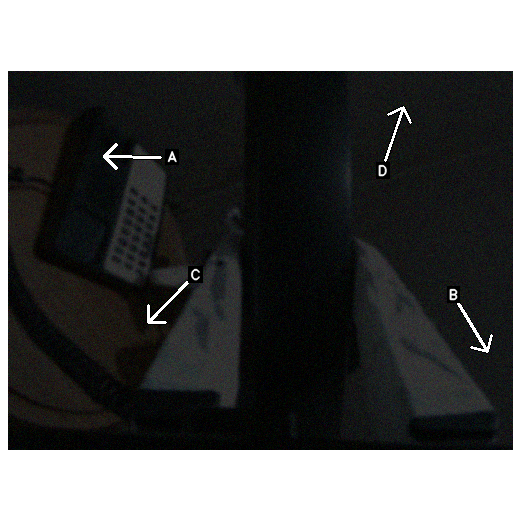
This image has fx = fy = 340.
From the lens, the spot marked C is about 52.6 centimeters away.
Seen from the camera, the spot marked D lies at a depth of 71.8 centimeters.
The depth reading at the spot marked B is 84.1 centimeters.
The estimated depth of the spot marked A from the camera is 43.8 centimeters.
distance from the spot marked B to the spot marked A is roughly 93.8 centimeters
